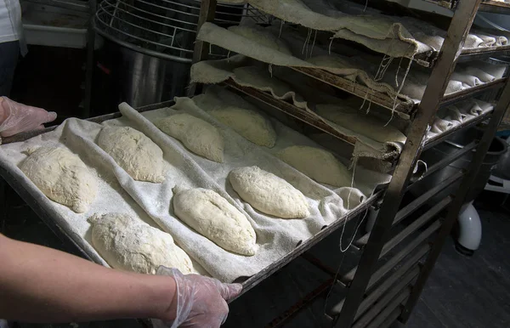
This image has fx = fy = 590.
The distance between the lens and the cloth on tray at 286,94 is 1237 mm.
